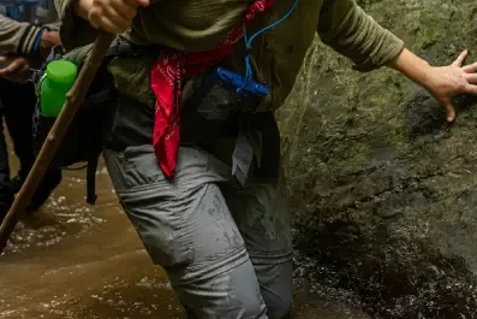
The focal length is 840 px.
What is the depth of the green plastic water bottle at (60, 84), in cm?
299.6
